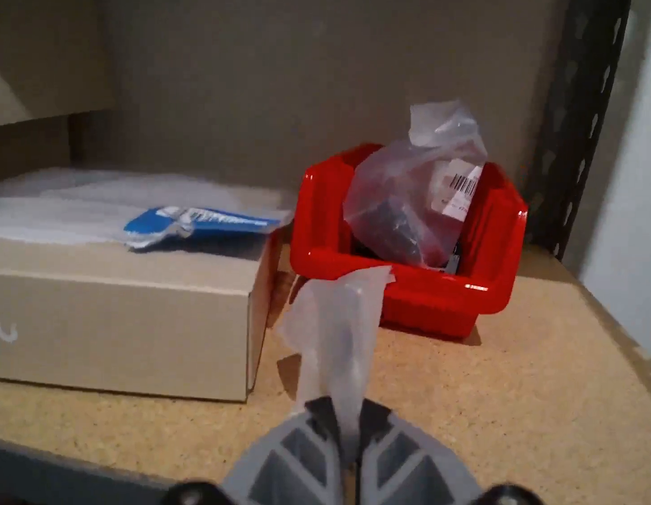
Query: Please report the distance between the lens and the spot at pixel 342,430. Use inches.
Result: 4.3 in
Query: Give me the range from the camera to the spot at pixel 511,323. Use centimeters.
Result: 24.2 cm
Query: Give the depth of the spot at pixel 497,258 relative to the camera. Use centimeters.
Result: 19.2 cm
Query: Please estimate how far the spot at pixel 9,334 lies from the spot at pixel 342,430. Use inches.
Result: 5.0 in
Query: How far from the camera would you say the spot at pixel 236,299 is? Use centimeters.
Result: 14.7 cm
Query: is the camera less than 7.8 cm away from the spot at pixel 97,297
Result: no
